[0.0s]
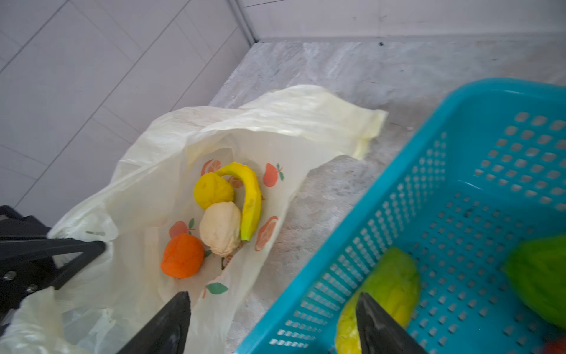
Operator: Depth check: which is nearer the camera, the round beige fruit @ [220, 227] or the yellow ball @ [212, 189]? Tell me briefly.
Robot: The round beige fruit is in front.
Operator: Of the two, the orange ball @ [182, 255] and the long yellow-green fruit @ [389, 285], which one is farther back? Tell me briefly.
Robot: Probably the orange ball.
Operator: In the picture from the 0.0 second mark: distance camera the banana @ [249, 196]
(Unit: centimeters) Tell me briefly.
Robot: The depth is 33.2 cm.
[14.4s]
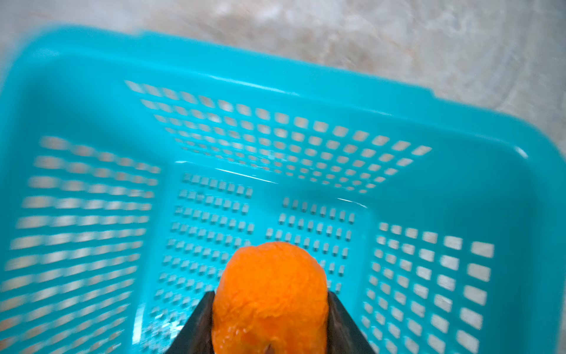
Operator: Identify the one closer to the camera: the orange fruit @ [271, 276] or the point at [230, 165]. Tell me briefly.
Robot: The orange fruit @ [271, 276] is the nearer one.
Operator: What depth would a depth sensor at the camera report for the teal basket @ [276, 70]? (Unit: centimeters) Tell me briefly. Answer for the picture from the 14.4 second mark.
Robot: The camera is 9.0 cm from the teal basket @ [276, 70].
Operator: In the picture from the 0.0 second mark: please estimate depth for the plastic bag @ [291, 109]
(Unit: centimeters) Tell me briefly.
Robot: Maybe 14.7 cm.
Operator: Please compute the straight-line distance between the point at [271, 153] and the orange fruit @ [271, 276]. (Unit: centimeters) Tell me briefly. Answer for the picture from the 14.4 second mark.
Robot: About 9.1 cm, straight-line.
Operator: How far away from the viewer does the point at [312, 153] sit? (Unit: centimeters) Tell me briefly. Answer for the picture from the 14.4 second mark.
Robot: The point at [312, 153] sits about 13.4 cm away.
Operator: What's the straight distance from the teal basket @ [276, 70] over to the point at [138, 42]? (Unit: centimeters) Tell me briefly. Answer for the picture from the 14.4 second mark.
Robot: Somewhere around 6.6 cm.
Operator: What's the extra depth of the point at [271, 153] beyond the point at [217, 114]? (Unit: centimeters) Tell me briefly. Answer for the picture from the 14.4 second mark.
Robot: by 3.1 cm
